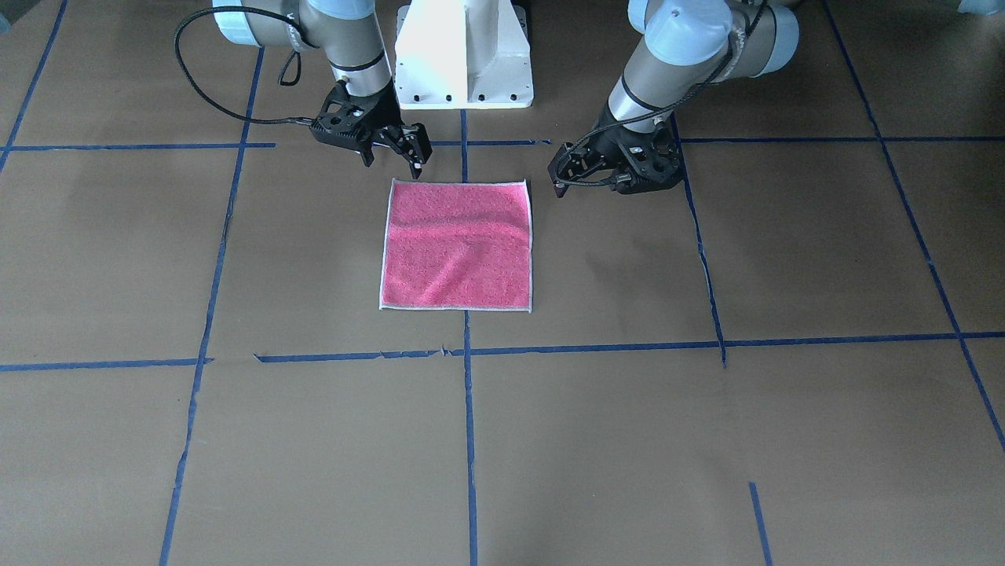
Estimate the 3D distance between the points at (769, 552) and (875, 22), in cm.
113.5
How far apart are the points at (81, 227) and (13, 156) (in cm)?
20.6
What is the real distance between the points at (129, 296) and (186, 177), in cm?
22.9
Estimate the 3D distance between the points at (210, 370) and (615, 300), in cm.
63.4
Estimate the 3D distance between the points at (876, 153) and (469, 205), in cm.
78.4
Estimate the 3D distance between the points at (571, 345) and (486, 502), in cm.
26.4
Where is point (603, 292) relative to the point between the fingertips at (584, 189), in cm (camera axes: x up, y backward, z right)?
-15.7, -6.4, 4.0
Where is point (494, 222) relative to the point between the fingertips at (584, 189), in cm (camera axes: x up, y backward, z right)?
-3.8, -9.9, -13.9
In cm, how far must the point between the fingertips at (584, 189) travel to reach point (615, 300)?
19.1
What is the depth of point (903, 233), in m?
0.961
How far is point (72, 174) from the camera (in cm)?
93.2
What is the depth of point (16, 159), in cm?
93.4
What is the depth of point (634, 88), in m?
0.609
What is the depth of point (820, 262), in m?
0.929
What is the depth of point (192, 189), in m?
0.931
